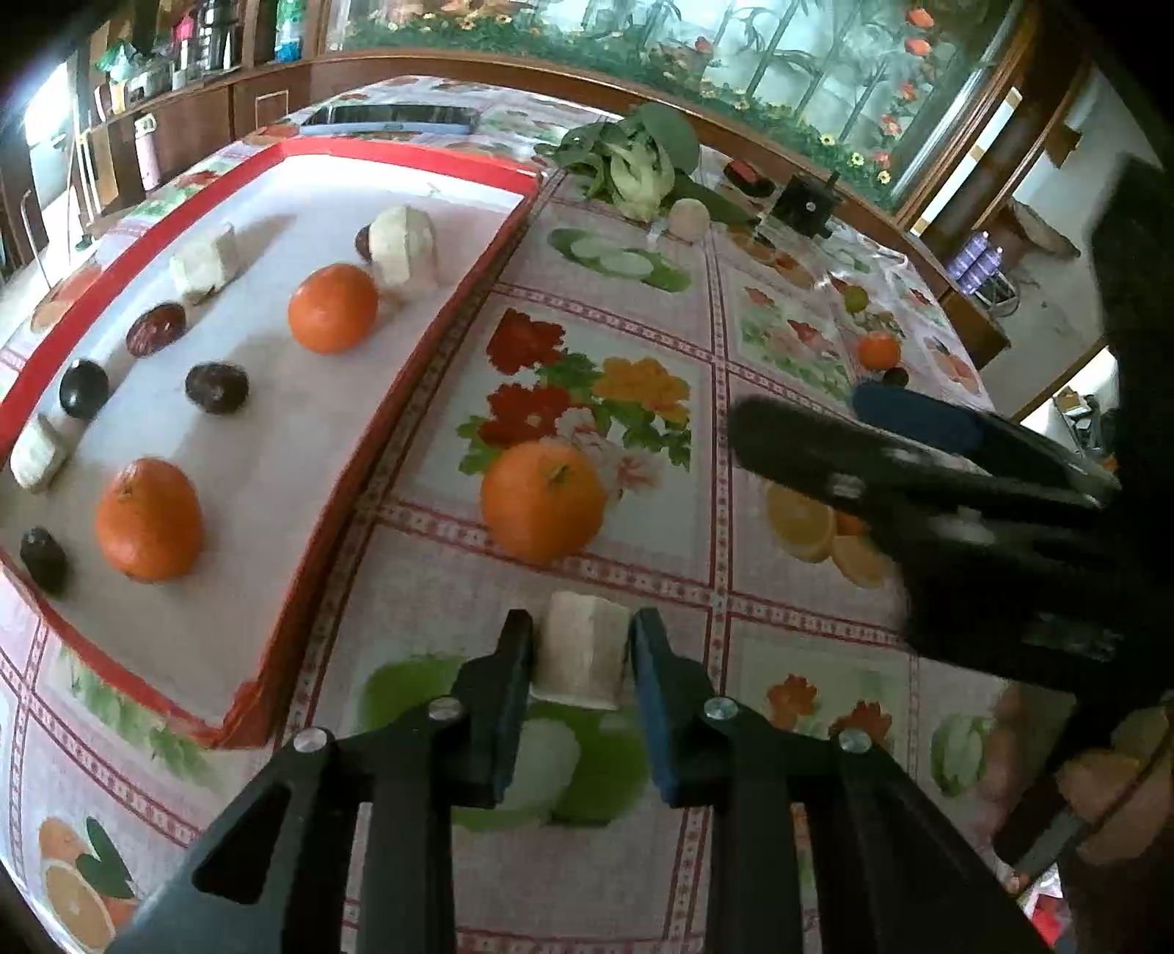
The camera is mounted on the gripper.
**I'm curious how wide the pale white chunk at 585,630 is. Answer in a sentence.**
Width-wise, the pale white chunk at 585,630 comes in at 0.022 metres.

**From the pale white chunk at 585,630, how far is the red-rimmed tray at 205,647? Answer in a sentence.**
The Euclidean distance from the pale white chunk at 585,630 to the red-rimmed tray at 205,647 measures 0.110 metres.

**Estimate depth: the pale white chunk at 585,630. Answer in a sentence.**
From the lens, the pale white chunk at 585,630 is about 0.108 metres away.

